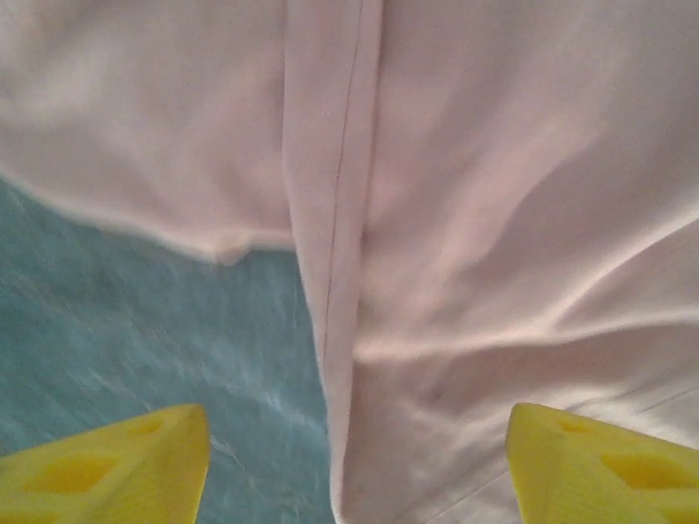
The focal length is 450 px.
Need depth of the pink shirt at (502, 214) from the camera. 169 mm
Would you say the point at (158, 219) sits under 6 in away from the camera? no
